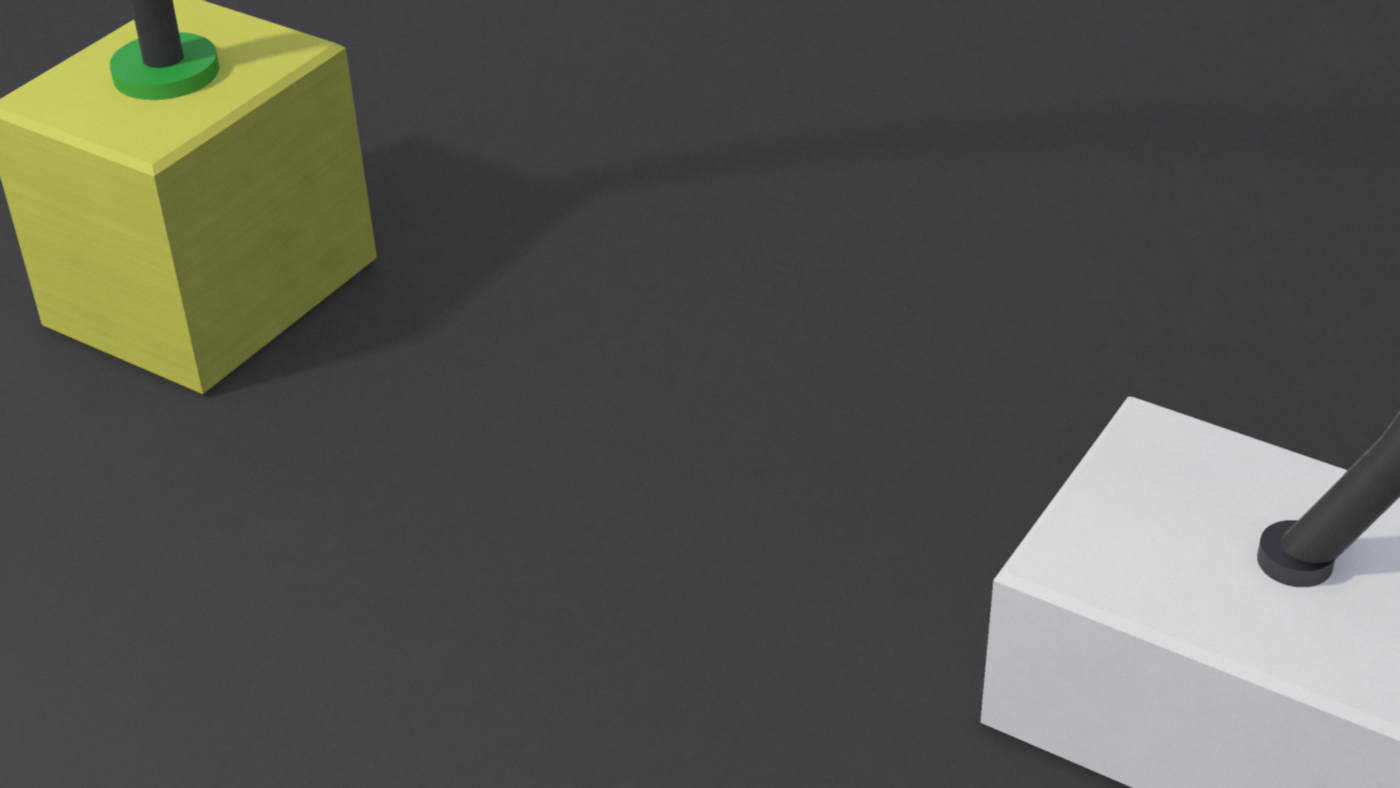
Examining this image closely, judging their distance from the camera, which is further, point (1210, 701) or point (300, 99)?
point (300, 99)

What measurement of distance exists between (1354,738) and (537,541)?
0.216m

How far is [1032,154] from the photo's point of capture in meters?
0.686

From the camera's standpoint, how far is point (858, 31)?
0.753 meters

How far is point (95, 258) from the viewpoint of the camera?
23.01 inches

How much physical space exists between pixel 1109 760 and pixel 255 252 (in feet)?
0.925

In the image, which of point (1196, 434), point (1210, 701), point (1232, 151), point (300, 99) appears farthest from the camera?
point (1232, 151)

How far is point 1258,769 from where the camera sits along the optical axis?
1.467 feet

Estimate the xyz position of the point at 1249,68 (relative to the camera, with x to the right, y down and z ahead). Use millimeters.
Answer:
(194, -115, 726)

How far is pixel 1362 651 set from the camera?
17.22 inches

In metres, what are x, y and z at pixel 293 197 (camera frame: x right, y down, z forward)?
(-0.118, -0.057, 0.600)

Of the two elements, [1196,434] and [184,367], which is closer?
[1196,434]

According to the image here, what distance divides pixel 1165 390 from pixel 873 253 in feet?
0.346

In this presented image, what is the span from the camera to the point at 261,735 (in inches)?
19.44

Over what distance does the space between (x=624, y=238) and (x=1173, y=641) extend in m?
0.266

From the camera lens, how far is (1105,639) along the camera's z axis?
451 mm

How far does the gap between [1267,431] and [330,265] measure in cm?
27.9

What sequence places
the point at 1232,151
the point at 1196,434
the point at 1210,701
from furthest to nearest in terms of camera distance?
the point at 1232,151 > the point at 1196,434 > the point at 1210,701

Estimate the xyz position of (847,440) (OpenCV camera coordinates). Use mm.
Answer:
(41, 13, 573)

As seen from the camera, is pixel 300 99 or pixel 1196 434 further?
pixel 300 99

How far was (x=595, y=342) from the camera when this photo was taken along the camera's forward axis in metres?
0.611

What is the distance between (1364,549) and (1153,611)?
54mm

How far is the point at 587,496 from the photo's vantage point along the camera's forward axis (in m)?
0.558
